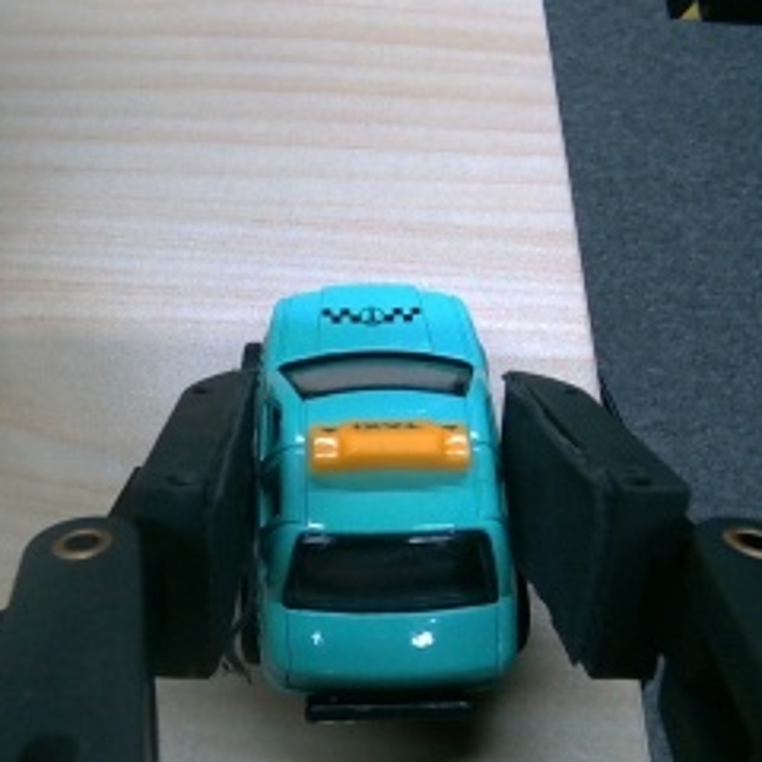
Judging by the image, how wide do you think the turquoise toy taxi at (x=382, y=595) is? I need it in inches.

1.2 in

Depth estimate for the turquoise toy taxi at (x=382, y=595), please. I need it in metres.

0.081 m

